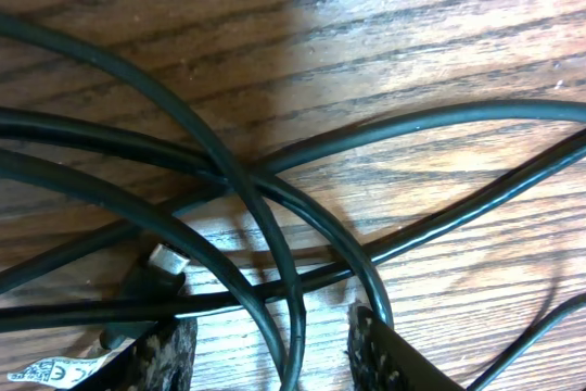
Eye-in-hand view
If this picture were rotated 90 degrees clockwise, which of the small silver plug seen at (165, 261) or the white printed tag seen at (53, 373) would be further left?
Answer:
the white printed tag
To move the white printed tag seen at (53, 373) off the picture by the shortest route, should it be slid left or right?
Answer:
left
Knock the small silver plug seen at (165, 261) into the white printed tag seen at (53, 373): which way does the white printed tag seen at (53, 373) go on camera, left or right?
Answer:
left
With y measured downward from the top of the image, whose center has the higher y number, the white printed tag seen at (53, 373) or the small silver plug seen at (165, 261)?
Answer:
the white printed tag
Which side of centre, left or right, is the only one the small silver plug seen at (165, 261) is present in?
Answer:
left
